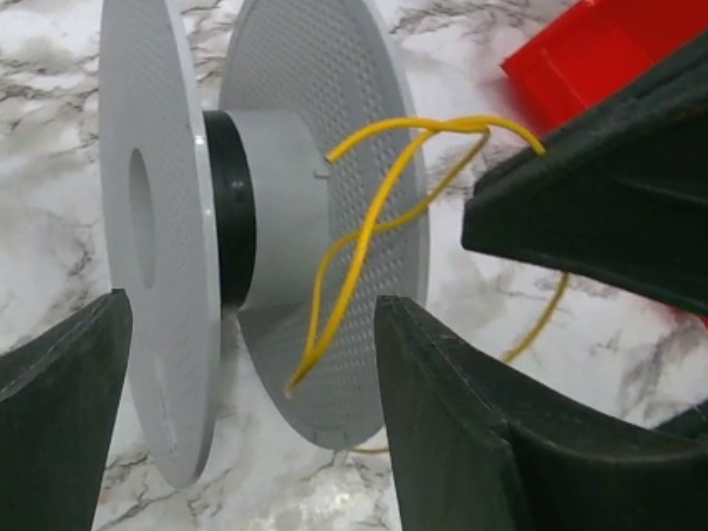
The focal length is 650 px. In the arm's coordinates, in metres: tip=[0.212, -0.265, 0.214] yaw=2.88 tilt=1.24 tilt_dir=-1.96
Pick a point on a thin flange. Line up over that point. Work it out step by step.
Thin flange: at (153, 133)
Spot straight below the gripper: (229, 332)
Gap right in the image: about -0.021 m
Gap up in the image: about 0.063 m
Image right, in the arm's axes = (cos(yaw), sin(yaw)) = (cos(2.88), sin(2.88)) = (-0.966, 0.259)
Image up, in the arm's axes = (-sin(yaw), cos(yaw)) = (-0.259, -0.966)
Move = gap right * image right + gap up * image up = -0.021 * (-0.966, 0.259) + 0.063 * (-0.259, -0.966) = (0.004, -0.066) m
Goal = tip + move = (0.212, -0.265) + (0.004, -0.066) = (0.216, -0.331) m
Distance to move = sqrt(0.004^2 + (-0.066)^2) = 0.066 m
Lined up already (within 0.02 m)? 0.066 >= 0.02, so no
